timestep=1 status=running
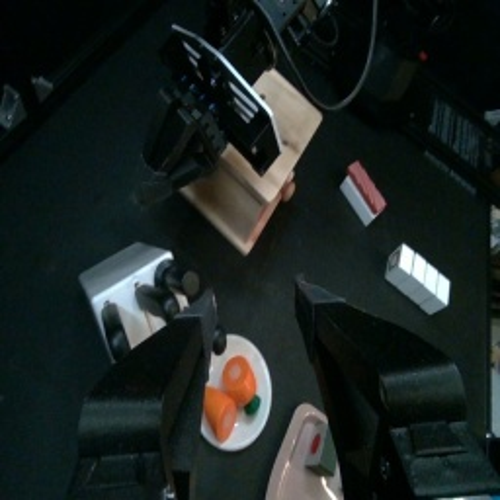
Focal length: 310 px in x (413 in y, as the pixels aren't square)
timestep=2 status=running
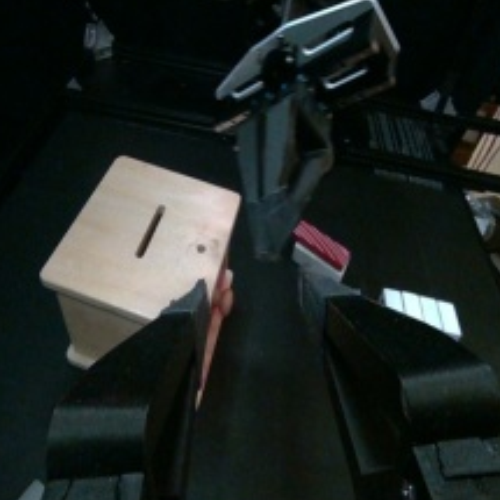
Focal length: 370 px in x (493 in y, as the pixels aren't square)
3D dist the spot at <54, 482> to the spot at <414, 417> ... 7.0cm
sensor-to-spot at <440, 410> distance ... 7.2cm
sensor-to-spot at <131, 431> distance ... 7.0cm
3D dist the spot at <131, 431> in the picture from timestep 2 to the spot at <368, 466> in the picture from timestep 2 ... 6.7cm
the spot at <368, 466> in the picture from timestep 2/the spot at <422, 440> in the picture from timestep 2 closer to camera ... the spot at <422, 440> in the picture from timestep 2
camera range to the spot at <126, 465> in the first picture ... 6.8cm
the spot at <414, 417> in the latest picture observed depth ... 7.2cm
